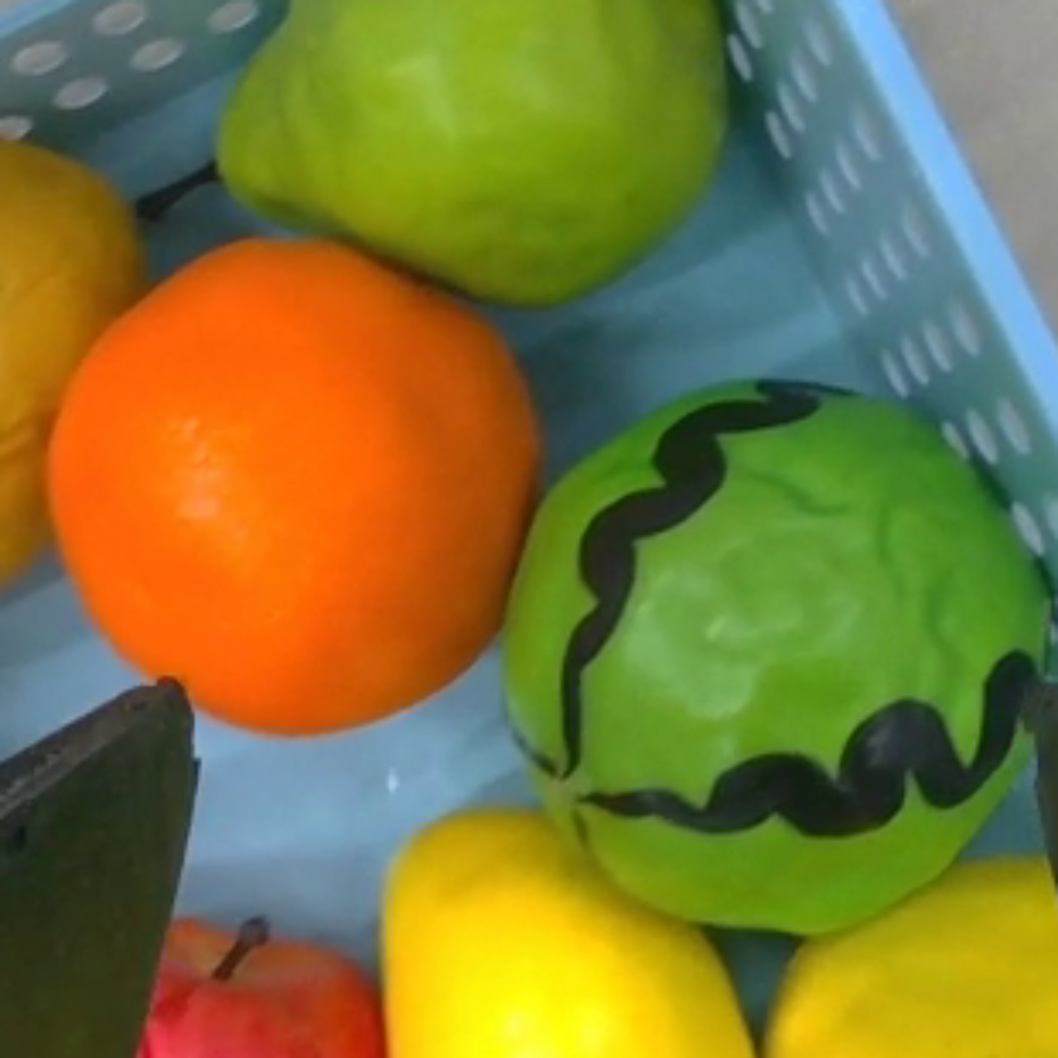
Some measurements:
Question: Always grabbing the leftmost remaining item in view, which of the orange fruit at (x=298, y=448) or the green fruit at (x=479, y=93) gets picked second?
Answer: The green fruit

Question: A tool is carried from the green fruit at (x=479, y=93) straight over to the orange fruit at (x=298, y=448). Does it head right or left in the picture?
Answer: Left

